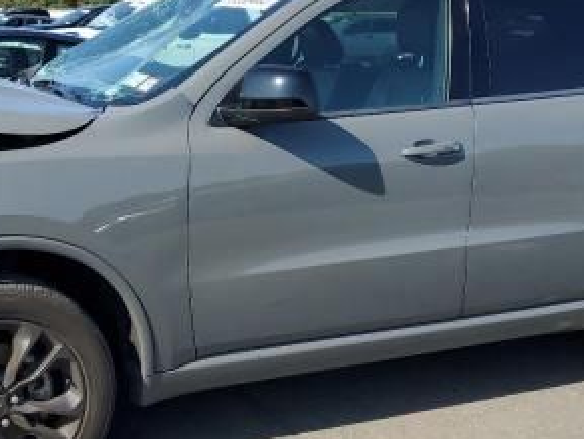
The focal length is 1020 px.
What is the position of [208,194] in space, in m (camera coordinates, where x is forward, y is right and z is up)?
(3.58, -0.29, 0.09)

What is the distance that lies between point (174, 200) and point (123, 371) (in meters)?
0.72

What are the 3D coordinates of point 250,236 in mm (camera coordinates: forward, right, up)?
(3673, -149, -62)

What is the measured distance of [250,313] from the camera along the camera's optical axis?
147 inches

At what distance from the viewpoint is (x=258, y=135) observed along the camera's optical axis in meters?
3.68

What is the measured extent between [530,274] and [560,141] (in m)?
0.57

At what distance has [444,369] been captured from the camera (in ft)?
16.4

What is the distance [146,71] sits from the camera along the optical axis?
13.0 feet

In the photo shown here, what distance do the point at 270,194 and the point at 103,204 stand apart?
2.01ft

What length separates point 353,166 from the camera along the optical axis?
3816 millimetres

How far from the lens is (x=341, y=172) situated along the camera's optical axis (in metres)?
3.79

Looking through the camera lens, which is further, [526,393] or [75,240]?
[526,393]

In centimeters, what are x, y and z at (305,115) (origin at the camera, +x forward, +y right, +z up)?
(362, 5, 37)

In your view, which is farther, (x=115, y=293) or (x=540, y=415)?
(x=540, y=415)

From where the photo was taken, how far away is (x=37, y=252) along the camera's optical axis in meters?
3.44

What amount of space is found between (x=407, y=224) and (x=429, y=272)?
232mm

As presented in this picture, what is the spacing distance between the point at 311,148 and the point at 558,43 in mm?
1358

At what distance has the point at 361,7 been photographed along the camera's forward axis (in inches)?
159

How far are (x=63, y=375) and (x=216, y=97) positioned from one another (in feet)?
3.69

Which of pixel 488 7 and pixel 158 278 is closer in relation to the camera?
pixel 158 278

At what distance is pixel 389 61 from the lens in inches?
160
